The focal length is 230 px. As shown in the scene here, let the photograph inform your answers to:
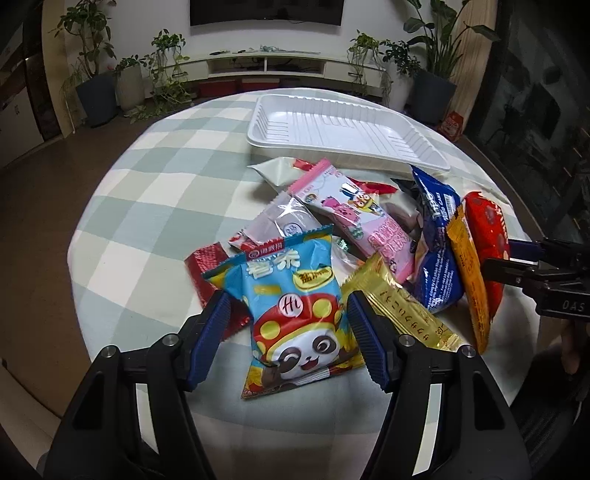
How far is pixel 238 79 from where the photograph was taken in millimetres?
1611

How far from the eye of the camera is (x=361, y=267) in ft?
0.448

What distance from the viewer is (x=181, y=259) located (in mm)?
162

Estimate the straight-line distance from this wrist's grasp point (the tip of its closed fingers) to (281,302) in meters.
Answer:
0.022

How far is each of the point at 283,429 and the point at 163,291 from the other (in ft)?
0.400

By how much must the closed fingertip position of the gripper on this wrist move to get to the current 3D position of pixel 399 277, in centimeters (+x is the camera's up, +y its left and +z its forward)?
(0.6, -7.8, 1.3)

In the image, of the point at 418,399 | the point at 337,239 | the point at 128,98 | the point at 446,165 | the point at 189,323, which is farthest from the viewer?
the point at 128,98

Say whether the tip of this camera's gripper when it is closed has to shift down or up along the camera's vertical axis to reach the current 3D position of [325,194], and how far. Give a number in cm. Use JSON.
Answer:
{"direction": "up", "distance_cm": 6.7}

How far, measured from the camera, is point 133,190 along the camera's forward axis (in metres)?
0.208

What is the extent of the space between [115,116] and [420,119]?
3019 millimetres

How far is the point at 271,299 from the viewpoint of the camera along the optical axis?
11.0cm

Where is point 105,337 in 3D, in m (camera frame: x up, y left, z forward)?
(-0.073, 0.132, 0.113)

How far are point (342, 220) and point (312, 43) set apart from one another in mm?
2197

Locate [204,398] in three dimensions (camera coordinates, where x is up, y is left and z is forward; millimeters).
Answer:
(-95, 49, 103)

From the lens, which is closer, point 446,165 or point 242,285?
point 242,285

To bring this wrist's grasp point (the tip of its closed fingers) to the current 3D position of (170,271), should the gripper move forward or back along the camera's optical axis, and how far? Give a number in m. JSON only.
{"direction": "forward", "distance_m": 0.024}

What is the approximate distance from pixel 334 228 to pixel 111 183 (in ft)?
0.865

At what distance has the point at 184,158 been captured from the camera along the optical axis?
0.247 metres

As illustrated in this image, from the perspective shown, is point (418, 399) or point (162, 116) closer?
point (418, 399)

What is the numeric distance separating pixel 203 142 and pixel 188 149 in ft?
0.078

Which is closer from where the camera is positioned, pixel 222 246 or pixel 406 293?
pixel 406 293

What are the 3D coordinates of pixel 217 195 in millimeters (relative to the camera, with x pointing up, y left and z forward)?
(39, 66, 208)

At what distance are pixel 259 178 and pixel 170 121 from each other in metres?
0.243

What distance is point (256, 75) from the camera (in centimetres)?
159.8

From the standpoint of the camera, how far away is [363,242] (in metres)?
0.152

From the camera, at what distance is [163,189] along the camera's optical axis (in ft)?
0.687

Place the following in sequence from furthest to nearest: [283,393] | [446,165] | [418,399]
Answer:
[446,165] → [283,393] → [418,399]
